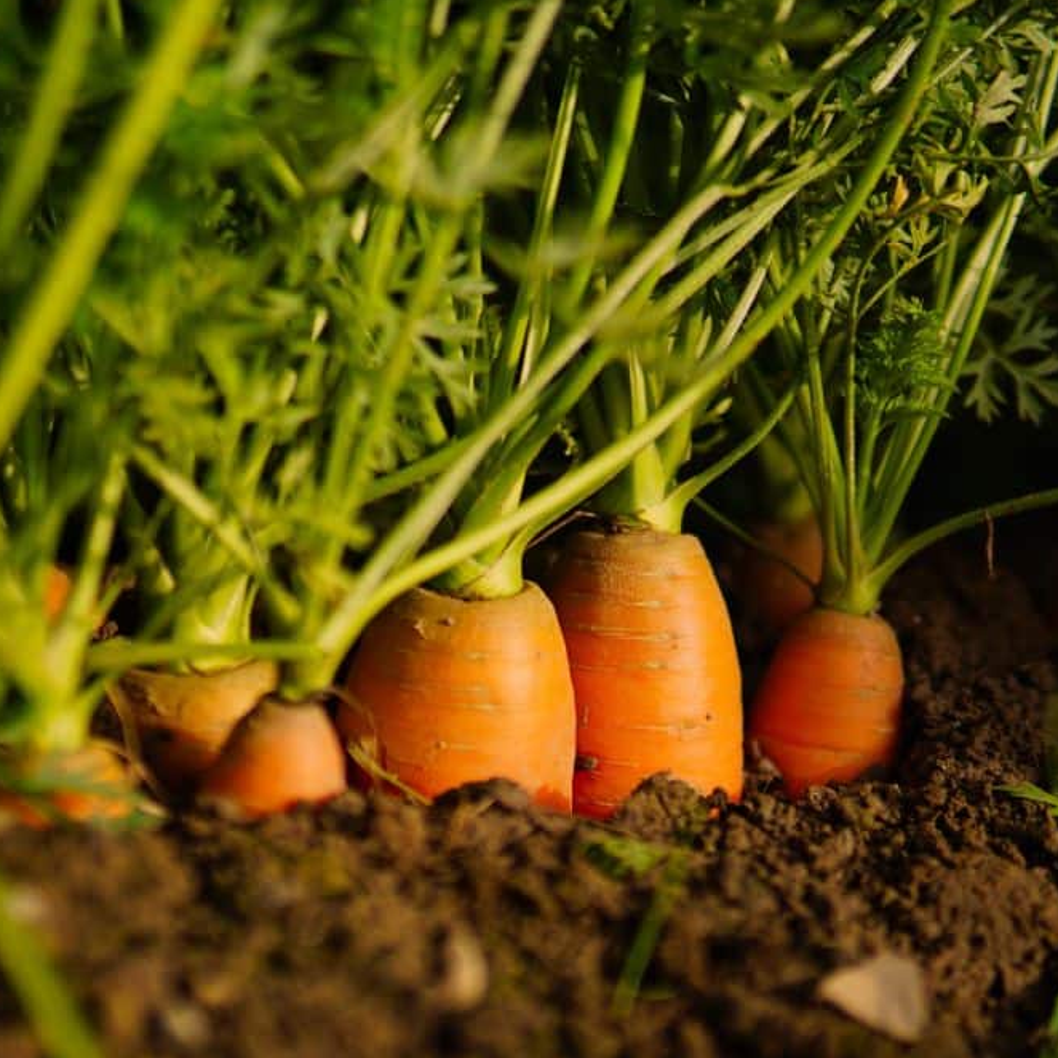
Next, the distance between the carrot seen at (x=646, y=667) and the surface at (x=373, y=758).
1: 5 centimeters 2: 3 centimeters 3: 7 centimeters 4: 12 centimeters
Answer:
3
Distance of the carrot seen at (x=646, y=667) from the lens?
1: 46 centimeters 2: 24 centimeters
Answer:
1
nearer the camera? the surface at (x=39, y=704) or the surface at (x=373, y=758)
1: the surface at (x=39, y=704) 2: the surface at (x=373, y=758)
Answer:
1
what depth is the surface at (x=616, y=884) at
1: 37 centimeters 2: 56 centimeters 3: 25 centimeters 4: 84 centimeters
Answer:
1
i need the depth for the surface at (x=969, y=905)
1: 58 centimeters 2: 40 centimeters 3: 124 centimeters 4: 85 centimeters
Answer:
2
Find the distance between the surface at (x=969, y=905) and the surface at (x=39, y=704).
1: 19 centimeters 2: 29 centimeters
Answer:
1
